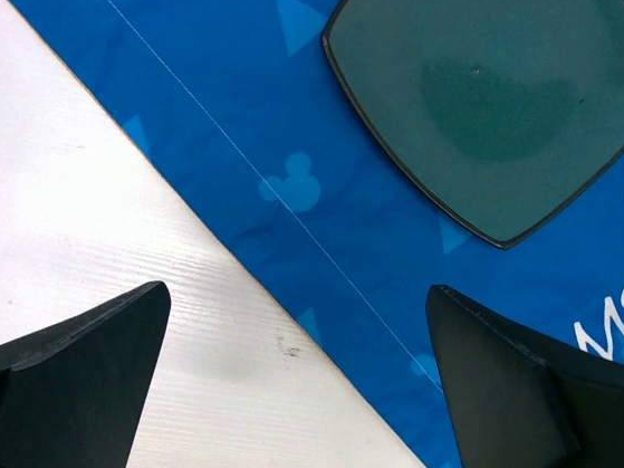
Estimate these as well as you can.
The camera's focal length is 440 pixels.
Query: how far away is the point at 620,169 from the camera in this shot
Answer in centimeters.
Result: About 28.7 cm.
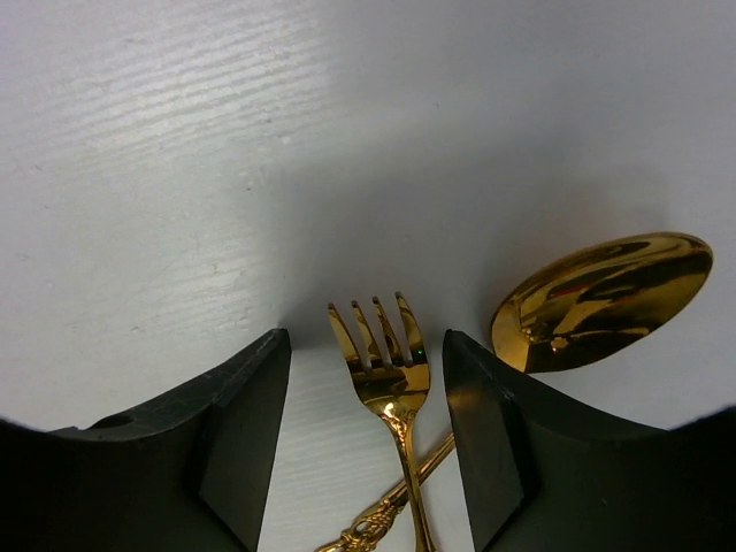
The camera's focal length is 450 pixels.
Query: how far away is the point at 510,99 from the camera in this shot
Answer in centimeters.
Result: About 12.1 cm.
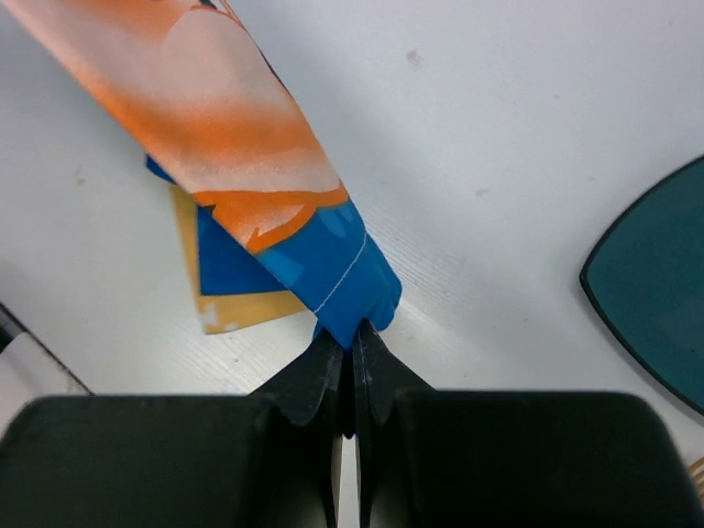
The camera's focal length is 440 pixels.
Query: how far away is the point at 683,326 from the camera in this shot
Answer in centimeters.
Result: About 34.0 cm.
